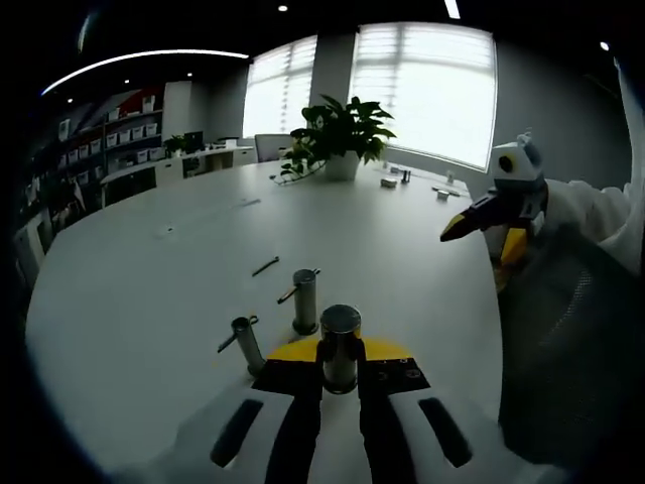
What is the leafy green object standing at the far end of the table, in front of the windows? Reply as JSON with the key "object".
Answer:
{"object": "potted plant"}
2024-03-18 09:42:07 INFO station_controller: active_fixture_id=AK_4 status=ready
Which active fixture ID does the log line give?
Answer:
AK_4
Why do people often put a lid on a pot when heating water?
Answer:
A lid traps heat and steam, so the water boils faster.
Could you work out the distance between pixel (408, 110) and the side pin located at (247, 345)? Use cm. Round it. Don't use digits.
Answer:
Two hundred fifty-seven centimetres
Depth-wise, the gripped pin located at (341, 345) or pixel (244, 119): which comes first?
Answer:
The gripped pin located at (341, 345)
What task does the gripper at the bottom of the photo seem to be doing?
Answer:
It seems to be picking up or handling a metal pin on the table.
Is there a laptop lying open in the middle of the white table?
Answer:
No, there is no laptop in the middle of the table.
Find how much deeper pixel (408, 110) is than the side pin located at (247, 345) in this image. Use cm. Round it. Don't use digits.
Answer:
One hundred eighty-one centimetres
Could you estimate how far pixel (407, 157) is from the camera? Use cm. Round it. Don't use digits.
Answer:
Two hundred thirteen centimetres
